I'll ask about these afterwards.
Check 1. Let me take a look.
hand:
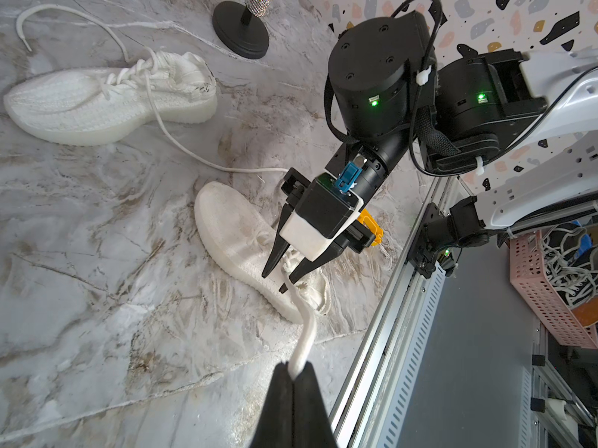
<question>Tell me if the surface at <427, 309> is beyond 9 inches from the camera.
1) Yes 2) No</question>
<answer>1</answer>
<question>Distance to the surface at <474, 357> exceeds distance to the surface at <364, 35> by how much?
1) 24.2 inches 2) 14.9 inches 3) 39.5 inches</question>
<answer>2</answer>
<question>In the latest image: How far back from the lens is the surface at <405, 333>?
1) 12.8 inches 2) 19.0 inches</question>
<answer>2</answer>
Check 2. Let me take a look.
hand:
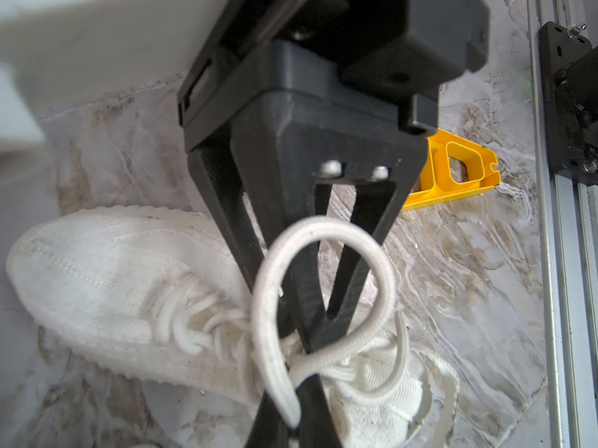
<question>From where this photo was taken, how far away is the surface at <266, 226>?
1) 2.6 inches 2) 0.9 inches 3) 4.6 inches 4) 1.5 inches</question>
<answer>1</answer>
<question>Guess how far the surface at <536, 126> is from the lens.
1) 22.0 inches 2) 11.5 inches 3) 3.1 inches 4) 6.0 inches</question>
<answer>2</answer>
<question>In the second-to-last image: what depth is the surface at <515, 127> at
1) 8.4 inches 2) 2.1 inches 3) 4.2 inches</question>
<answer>1</answer>
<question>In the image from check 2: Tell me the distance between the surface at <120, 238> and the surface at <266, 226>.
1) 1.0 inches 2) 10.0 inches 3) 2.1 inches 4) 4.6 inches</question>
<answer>4</answer>
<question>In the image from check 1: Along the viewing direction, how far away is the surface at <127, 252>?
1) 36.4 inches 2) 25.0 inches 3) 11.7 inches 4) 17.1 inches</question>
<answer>3</answer>
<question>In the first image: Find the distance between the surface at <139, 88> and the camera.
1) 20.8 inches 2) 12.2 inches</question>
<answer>2</answer>
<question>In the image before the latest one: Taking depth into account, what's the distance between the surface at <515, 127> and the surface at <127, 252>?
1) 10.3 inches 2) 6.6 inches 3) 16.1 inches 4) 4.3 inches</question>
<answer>3</answer>
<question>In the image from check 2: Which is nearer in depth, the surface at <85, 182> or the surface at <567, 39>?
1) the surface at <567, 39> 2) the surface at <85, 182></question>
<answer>2</answer>
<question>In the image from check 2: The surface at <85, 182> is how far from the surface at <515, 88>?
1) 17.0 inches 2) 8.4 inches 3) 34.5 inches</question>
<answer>1</answer>
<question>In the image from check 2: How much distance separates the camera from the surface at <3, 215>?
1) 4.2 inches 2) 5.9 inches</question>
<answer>2</answer>
